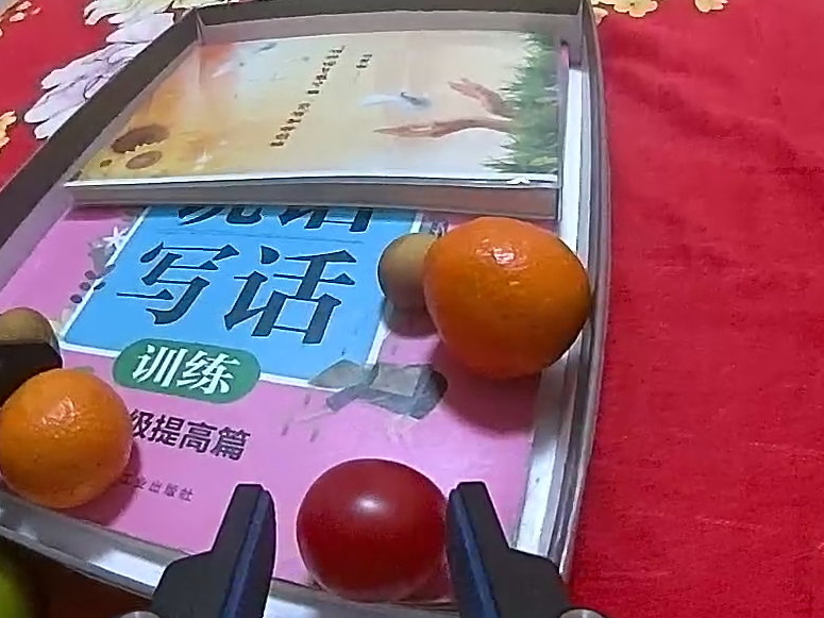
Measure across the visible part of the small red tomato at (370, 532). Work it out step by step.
True size: about 2.8 cm
Edge pixels: (370, 458), (370, 600)
Size in pixels = 600 - 458 = 142 px
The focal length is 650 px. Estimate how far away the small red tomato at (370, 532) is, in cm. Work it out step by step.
Distance = focal length * true size / size in pixels = 650 * 2.8 / 142 = 12.8 cm
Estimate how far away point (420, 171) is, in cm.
22.2
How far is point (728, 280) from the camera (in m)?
0.179
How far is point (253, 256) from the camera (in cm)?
22.4
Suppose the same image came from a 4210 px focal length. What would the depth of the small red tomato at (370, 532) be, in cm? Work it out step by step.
Distance = focal length * true size / size in pixels = 4210 * 2.8 / 142 = 83.0 cm
